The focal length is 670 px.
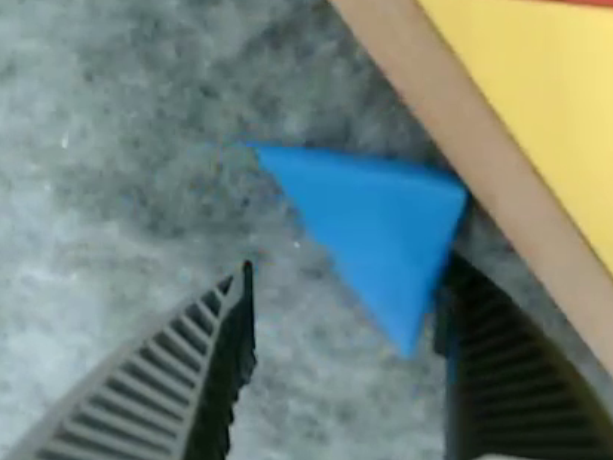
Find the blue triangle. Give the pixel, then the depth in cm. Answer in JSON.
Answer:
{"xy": [368, 215], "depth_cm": 10.5}

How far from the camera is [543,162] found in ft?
0.322

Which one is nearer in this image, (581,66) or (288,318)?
(581,66)

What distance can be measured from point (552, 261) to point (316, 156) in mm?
41

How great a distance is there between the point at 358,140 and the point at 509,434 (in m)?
0.046

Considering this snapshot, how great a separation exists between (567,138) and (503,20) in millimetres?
20

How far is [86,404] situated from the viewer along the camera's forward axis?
0.089m

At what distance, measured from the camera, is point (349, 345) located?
12.2 cm

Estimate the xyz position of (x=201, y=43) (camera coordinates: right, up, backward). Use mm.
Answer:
(-15, 27, -97)

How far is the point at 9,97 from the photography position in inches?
3.97

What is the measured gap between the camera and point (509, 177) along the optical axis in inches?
3.92

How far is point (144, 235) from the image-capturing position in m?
0.111

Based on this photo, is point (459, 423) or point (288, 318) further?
point (288, 318)

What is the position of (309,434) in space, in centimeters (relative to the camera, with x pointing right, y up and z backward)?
(0.1, -3.8, -13.1)

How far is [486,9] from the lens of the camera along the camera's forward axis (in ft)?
0.290

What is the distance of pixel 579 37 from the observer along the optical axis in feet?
0.295

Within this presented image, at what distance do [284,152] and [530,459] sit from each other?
53 millimetres
